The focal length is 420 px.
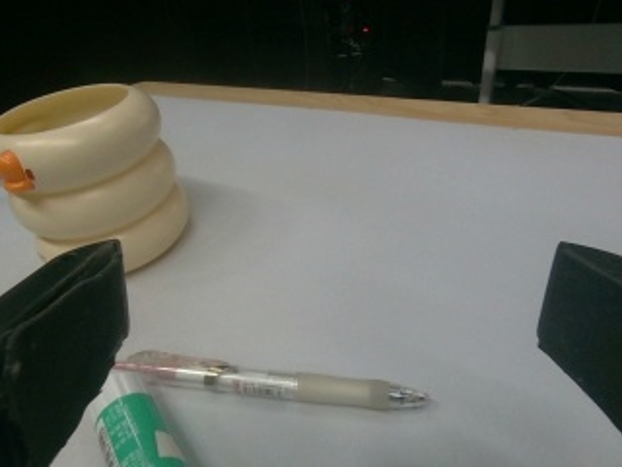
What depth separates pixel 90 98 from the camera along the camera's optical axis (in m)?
0.28

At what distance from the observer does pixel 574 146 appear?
1.093ft

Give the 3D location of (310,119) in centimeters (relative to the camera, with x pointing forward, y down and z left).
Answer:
(43.5, -11.7, 0.2)

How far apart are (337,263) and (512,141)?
20.0 cm

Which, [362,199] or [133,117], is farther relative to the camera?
[362,199]

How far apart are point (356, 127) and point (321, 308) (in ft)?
0.76

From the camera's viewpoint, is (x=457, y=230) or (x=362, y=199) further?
(x=362, y=199)

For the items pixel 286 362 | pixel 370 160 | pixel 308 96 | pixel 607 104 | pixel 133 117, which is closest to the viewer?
pixel 286 362

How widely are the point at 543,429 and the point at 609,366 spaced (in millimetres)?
113

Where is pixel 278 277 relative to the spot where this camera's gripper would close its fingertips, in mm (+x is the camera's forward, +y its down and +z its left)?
(138, 20, 22)

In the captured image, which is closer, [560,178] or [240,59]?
[560,178]

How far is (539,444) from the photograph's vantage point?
0.529 ft

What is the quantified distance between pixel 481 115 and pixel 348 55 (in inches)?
61.40

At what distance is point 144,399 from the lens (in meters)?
0.17

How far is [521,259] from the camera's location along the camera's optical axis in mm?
241

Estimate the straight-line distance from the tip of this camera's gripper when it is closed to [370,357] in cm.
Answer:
10.4

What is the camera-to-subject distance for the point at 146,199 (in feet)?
0.81

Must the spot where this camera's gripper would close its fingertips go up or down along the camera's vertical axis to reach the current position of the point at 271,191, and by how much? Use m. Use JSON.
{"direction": "up", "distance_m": 0.039}

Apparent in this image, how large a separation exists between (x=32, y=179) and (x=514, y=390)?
24.8 cm

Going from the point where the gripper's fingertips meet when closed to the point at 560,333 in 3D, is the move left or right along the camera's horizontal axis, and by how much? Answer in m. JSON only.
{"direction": "right", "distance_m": 0.044}

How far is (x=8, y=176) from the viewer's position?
20.7 centimetres

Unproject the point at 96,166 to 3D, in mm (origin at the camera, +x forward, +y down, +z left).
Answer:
(219, -36, 115)

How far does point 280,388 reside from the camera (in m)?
0.18

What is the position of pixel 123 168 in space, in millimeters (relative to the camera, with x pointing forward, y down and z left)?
(231, -36, 105)

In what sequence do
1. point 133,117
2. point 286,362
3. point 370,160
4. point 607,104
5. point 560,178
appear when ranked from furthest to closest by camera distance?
point 607,104 > point 370,160 > point 560,178 > point 133,117 > point 286,362

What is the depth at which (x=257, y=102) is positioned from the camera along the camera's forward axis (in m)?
0.55

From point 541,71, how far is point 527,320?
1.66m
